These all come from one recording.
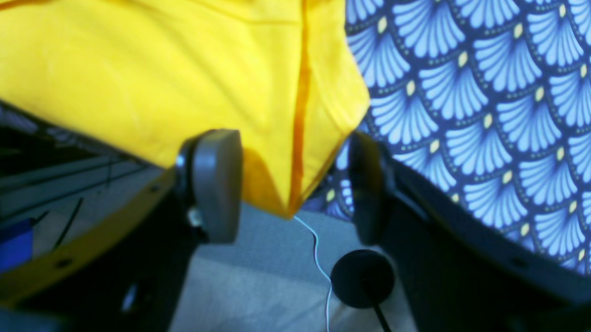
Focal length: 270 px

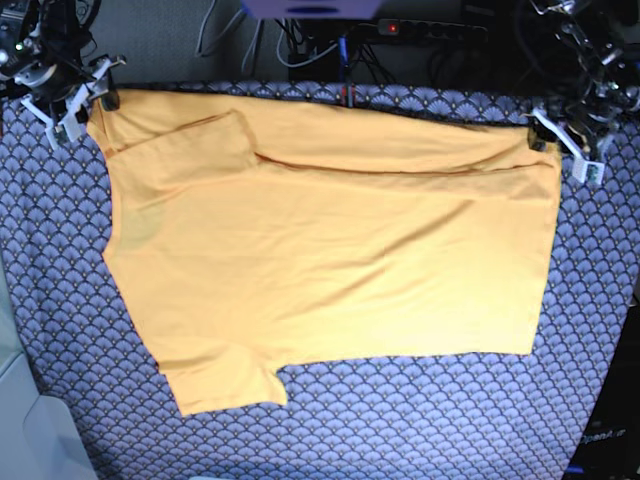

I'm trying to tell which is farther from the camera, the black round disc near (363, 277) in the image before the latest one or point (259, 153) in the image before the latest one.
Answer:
The black round disc near (363, 277) in the image before the latest one, I'd say.
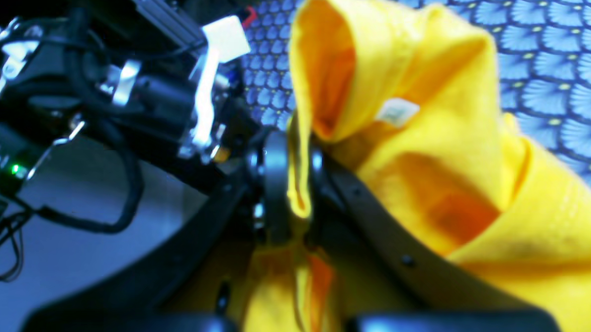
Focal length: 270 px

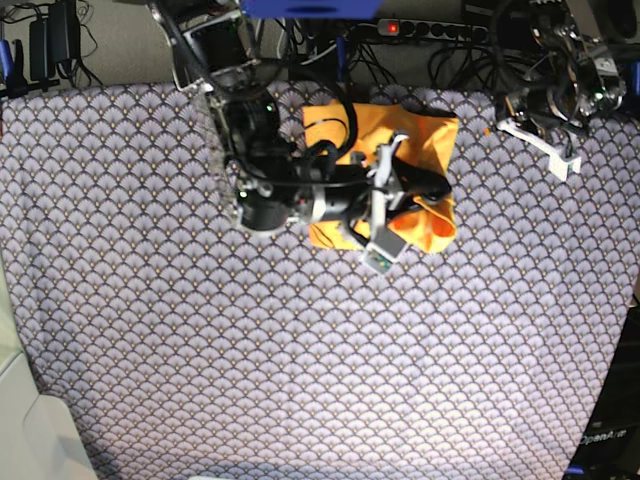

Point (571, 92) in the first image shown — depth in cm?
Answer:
12.4 centimeters from the camera.
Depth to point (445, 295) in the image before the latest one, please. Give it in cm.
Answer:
Looks like 4.8 centimeters.
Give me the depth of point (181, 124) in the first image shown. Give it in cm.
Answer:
Roughly 12.6 centimeters from the viewpoint.
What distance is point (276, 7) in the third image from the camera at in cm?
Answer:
The depth is 40.2 centimeters.
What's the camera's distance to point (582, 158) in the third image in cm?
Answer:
Approximately 16.5 centimeters.
